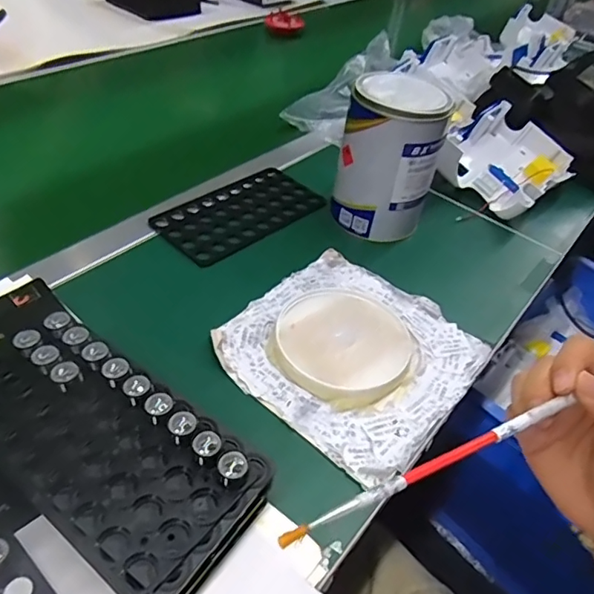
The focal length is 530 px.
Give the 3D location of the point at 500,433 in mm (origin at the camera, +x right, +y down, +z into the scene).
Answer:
(101, 68, 262)

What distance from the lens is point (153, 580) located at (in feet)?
0.927

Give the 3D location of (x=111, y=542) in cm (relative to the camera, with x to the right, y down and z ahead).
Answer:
(-10.3, 13.7, 29.3)

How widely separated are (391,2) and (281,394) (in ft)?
4.808

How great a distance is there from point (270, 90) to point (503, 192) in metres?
1.237

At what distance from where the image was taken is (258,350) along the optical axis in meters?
0.462

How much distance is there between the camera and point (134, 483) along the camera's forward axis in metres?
0.317

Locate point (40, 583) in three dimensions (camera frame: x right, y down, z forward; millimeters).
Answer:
(-152, 170, 312)

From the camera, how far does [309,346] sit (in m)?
0.453

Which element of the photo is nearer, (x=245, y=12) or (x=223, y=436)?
(x=223, y=436)

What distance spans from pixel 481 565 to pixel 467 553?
2.4 cm

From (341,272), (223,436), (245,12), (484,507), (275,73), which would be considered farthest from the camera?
(275,73)

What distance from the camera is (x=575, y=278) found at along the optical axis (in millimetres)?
907

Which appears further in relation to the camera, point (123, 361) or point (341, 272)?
point (341, 272)

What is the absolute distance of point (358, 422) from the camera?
418mm

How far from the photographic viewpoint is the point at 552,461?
325 millimetres

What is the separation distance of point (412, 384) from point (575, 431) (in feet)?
0.501

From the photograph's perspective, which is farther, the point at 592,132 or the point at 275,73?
the point at 275,73

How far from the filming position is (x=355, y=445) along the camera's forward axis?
402 mm

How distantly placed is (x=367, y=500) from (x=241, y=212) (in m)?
0.435

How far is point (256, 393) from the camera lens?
43.0 centimetres

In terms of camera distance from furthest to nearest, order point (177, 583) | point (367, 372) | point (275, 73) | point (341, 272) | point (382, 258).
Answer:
1. point (275, 73)
2. point (382, 258)
3. point (341, 272)
4. point (367, 372)
5. point (177, 583)

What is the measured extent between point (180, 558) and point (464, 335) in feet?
1.048
